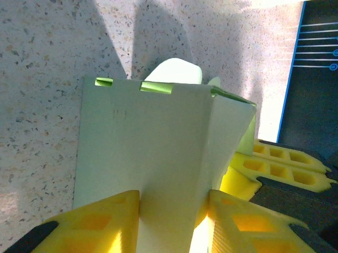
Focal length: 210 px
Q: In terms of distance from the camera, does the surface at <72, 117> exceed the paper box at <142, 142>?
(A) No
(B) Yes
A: B
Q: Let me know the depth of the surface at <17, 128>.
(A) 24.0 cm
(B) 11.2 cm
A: B
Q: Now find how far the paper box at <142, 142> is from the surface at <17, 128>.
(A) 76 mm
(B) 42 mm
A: A
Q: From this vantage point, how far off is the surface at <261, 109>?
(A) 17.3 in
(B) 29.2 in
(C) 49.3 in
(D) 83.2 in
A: A
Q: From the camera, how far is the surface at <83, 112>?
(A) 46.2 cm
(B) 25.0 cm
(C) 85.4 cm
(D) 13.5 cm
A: D
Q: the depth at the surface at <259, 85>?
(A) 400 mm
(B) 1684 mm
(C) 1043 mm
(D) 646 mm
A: A
